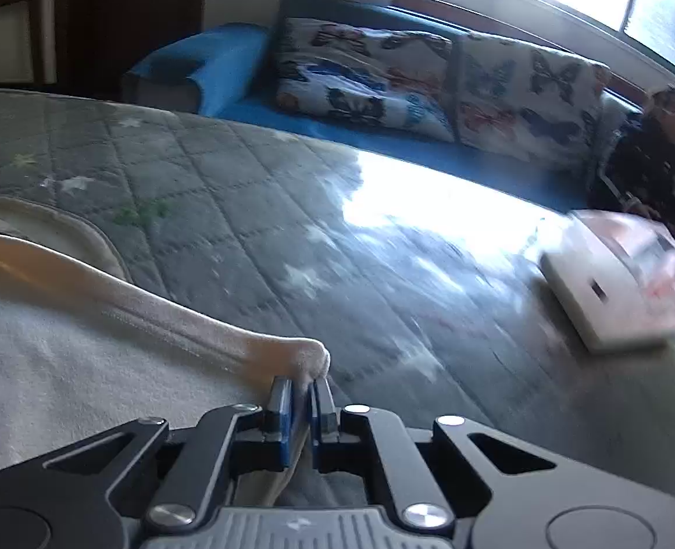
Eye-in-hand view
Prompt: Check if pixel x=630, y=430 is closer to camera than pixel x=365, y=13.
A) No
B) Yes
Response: B

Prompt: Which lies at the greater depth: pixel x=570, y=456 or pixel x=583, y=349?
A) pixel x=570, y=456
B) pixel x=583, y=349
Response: B

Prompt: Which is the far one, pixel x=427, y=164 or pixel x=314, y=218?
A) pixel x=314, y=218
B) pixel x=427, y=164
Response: B

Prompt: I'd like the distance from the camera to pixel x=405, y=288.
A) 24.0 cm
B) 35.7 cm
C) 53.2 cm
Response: A

